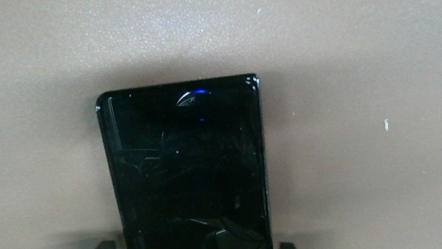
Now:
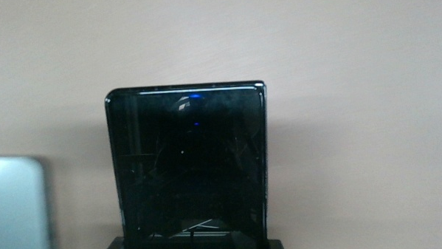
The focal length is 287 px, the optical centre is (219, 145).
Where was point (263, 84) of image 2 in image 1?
moved
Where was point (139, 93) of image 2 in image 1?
moved
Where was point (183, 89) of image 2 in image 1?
moved
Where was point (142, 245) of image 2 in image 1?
moved
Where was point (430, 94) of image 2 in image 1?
[15, 78]
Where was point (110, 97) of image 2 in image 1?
moved
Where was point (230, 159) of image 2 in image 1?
moved
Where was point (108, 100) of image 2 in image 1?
moved
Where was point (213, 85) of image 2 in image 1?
moved
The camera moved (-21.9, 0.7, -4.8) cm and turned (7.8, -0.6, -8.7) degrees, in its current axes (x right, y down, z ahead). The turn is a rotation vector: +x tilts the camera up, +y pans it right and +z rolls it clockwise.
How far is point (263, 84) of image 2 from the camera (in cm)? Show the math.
Match in image 1: it moved, so can't triangulate
Depth by eye ≈ 13.2 cm
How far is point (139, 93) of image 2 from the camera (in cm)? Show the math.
Match in image 1: it moved, so can't triangulate
Depth by eye ≈ 13.1 cm
